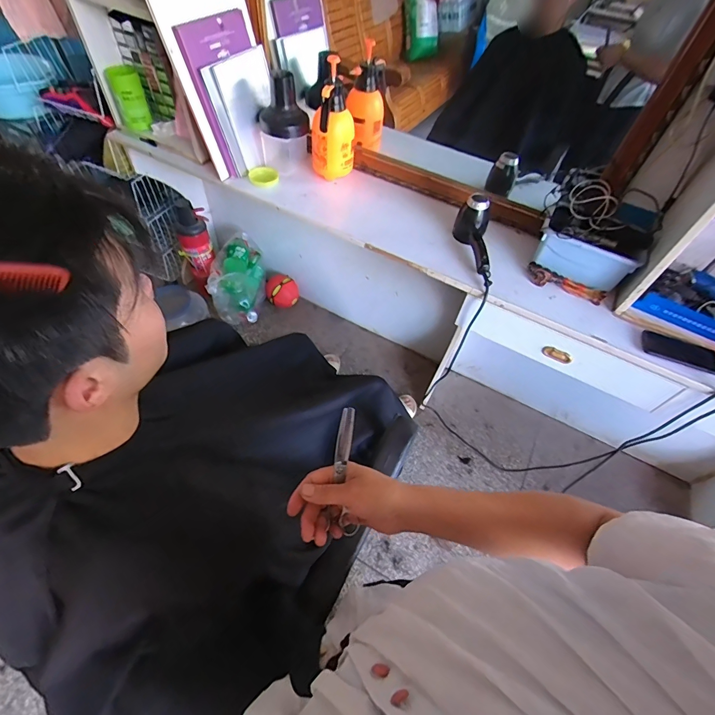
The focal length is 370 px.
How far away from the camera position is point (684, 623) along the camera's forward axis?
0.179m

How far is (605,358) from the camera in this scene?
0.897 m

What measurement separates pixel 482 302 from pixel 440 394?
686 millimetres

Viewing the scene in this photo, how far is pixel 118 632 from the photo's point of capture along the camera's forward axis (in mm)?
399

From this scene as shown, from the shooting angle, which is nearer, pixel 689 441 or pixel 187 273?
pixel 689 441

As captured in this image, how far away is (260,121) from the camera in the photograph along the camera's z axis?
3.675ft

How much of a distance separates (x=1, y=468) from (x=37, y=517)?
0.064 m

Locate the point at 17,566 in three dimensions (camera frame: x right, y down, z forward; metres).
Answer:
(-0.340, 0.209, 0.372)

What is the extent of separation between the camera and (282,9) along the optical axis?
117.1cm

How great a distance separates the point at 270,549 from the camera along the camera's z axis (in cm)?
45.1

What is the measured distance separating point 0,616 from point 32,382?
36.1cm

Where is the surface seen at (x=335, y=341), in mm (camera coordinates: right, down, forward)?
(-103, -76, 1781)

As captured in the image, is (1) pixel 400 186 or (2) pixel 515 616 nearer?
(2) pixel 515 616

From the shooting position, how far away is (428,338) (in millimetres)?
1586

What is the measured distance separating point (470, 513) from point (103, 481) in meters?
0.371

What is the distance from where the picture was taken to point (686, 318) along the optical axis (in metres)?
0.870

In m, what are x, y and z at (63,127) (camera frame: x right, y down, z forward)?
(-1.126, -0.878, 1.422)

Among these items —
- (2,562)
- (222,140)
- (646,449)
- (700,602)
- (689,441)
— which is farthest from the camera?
(646,449)

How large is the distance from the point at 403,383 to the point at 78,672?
4.393 ft

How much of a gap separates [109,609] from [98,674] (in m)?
0.085

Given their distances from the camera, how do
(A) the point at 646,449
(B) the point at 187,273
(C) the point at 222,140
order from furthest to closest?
(B) the point at 187,273
(A) the point at 646,449
(C) the point at 222,140

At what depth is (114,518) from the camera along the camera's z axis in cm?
36.6

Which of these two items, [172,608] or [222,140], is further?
[222,140]
